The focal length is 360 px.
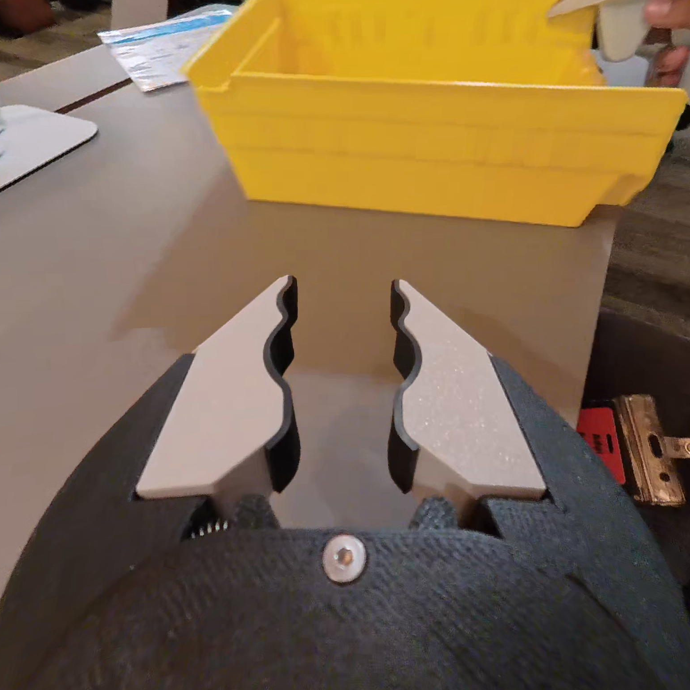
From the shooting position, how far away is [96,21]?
117.96 inches

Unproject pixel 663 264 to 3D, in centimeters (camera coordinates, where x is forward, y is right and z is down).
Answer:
(121.4, 111.7, -29.1)

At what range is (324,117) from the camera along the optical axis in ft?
0.712

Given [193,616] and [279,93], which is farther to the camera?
[279,93]

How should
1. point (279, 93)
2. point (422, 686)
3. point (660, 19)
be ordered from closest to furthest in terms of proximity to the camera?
point (422, 686), point (279, 93), point (660, 19)

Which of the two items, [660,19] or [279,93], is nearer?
[279,93]

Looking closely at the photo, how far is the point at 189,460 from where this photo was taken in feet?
0.230

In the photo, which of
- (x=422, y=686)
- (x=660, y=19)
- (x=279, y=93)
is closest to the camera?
(x=422, y=686)

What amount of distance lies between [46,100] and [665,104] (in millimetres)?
620

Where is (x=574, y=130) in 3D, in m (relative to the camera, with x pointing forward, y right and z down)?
(0.194, 0.133, -0.125)

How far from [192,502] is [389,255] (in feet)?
0.723

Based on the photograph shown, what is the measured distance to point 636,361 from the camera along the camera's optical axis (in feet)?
0.938

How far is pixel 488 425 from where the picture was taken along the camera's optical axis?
76 millimetres

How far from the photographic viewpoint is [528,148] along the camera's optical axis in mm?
209

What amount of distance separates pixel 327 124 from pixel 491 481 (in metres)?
0.232

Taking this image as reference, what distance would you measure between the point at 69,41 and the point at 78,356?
408.1cm

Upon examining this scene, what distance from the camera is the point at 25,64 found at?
246.5cm

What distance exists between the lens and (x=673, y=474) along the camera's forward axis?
0.790ft

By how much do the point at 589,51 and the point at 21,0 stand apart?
466.4 centimetres

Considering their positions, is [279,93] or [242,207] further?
[242,207]

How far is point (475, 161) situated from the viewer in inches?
8.86

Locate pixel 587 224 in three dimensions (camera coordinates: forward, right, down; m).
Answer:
(0.263, 0.186, -0.094)
